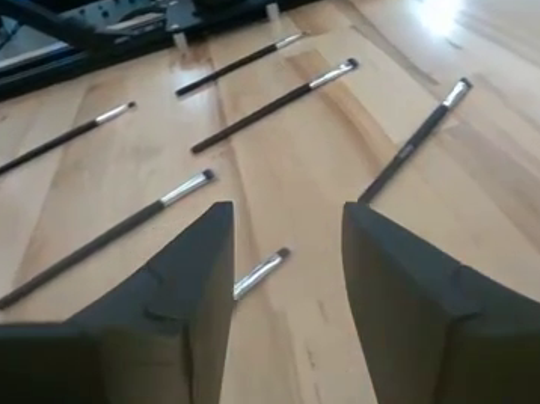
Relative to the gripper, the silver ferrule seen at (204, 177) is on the left.
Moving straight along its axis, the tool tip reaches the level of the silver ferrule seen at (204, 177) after 18.3 centimetres.
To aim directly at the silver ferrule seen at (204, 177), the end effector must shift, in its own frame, down.
